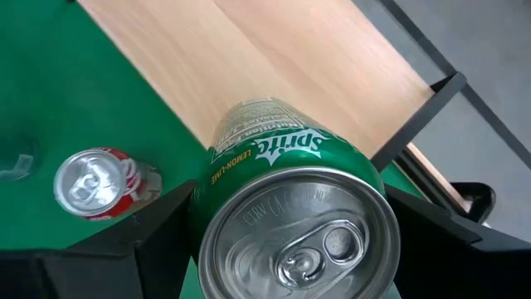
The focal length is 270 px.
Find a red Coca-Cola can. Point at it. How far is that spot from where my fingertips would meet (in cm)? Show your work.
Where the fingertips would meet: at (290, 193), depth ~ 10.9 cm
Red Coca-Cola can: at (108, 183), depth ~ 22.3 cm
Forward = object depth - fingertip depth = 22.3 - 10.9 = 11.4 cm
Right of the fingertips ~ -14.0 cm
Down from the fingertips ~ 1.2 cm
Total distance = sqrt(forward**2 + right**2 + down**2) = sqrt(11.4**2 + (-14.0)**2 + 1.2**2) = 18.1 cm
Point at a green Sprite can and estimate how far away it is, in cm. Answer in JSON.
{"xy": [294, 225], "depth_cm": 6.7}
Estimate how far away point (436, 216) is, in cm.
7.3
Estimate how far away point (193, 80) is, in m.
0.23
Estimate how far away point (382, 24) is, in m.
1.42
